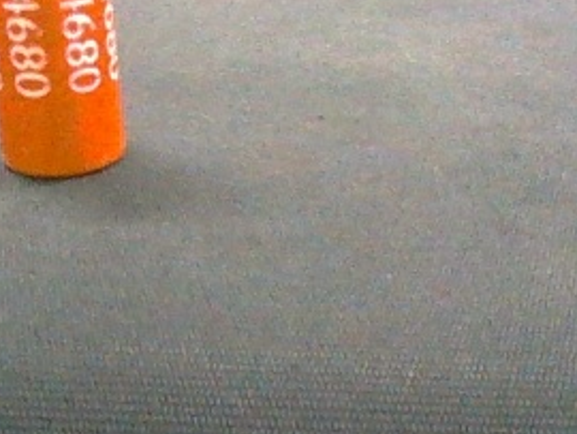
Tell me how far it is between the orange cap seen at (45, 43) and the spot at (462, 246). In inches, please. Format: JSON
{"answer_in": 6}
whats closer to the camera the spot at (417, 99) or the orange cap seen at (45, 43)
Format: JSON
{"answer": "orange cap seen at (45, 43)"}
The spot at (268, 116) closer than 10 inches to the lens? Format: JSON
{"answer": false}
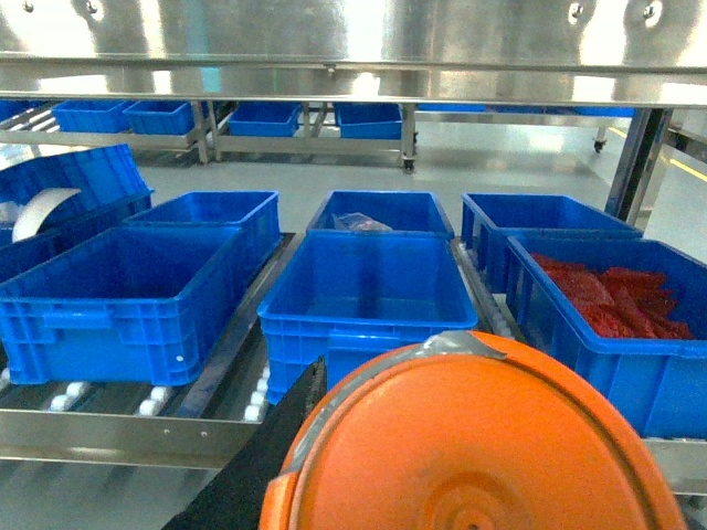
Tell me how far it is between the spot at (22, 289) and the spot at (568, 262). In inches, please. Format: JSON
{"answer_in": 43}
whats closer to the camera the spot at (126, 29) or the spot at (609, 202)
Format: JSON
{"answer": "spot at (126, 29)"}
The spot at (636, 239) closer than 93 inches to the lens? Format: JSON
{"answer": true}
